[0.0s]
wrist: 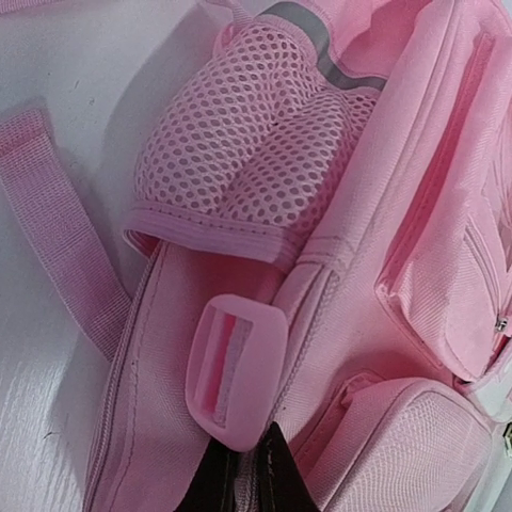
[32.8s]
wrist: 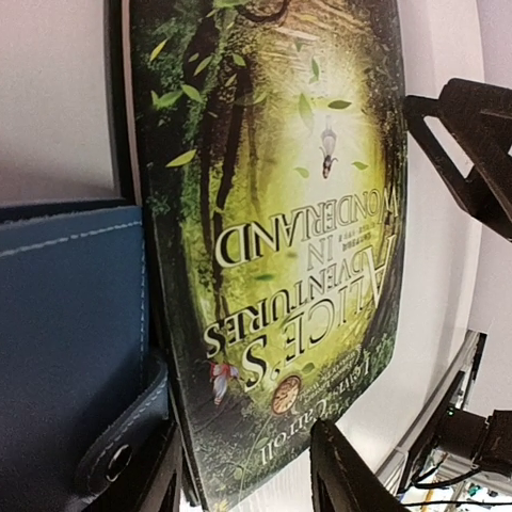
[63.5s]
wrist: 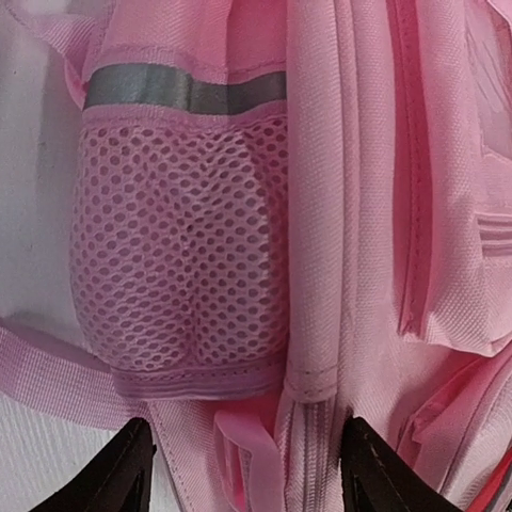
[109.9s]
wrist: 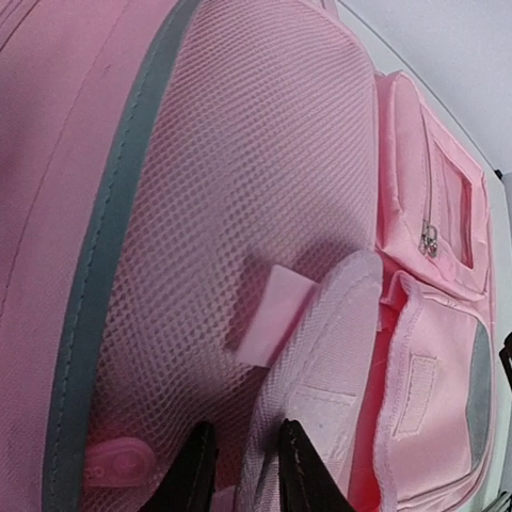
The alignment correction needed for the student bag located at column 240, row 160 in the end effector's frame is 0 cm to the left and 7 cm up.
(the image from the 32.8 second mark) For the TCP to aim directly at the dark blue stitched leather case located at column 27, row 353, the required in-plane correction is 4 cm to the left and 4 cm up.
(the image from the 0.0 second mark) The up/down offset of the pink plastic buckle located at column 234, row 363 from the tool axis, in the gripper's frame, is 3 cm up.
